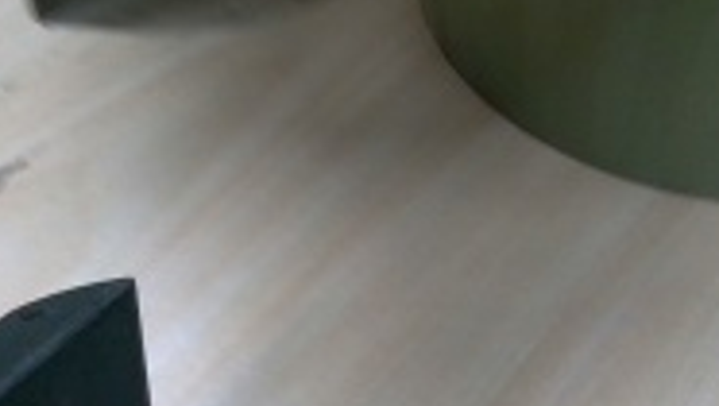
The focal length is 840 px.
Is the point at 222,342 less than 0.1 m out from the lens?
no
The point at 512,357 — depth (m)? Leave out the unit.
0.163
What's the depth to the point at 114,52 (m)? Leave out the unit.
0.225
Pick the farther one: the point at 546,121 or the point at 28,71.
point at 28,71
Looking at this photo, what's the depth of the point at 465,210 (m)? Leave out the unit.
0.185
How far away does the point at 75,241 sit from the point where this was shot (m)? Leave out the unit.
0.191
